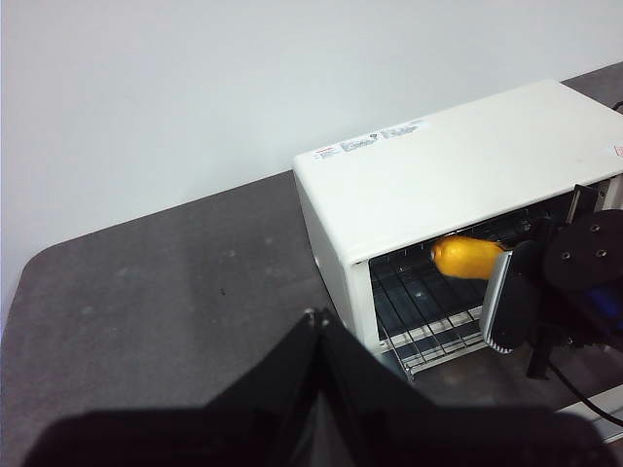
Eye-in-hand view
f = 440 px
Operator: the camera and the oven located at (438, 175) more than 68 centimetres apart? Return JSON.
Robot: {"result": false}
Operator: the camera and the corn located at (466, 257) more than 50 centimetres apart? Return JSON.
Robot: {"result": false}
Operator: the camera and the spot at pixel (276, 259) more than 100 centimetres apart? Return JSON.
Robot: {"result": false}
